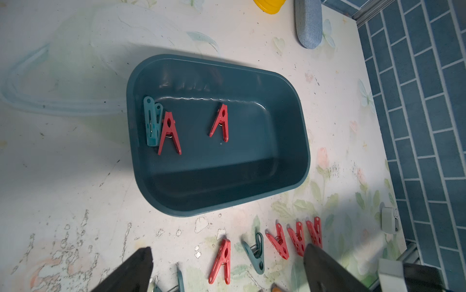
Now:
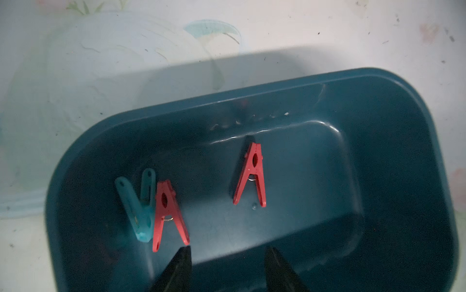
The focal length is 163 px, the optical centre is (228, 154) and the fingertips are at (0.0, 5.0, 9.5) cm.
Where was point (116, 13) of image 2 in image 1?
[145, 9]
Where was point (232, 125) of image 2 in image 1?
[211, 91]
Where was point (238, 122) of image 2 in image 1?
[215, 89]
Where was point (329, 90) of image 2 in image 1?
[261, 80]
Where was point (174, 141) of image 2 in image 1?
[177, 91]
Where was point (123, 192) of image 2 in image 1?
[147, 107]
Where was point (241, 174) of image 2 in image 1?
[214, 120]
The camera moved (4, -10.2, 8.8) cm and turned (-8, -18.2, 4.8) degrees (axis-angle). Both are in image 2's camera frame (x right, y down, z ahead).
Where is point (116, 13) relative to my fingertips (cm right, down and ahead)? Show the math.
Match in image 1: (145, 9)
Lens distortion: small
Corrected for the turn = (145, 9) rotated by (8, 18.2, -4.8) degrees = (184, -10)
Shift in x = 184 - 116 = 68 px
Pixels from centre = 184 - 228 = -44 px
Depth = (focal length · move right - pixels from centre · move ahead) / shift = (163 · 4 - (-44) · 8.8) / 68 = (652 - (-387.2)) / 68 = 1039.2 / 68 = 15.3 cm
Right of the camera ≈ -10.5 cm
Down from the camera ≈ -12.3 cm
From the fingertips = (right, down, depth) - fingertips = (-10.5, -12.3, 15.3) - (0.0, 5.0, 9.5) = (-10.5, -17.3, 5.8) cm
Between the fingers? no
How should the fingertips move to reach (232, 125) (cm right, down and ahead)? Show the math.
Match in image 1: (211, 91)
Lens distortion: small, but non-square pixels can throw off triangulation
Depth by eye ≈ 14.5 cm
Right of the camera ≈ 0.3 cm
Down from the camera ≈ -2.3 cm
From the fingertips = (right, down, depth) - fingertips = (0.3, -2.3, 14.5) - (0.0, 5.0, 9.5) = (0.3, -7.3, 5.0) cm
Between the fingers? no
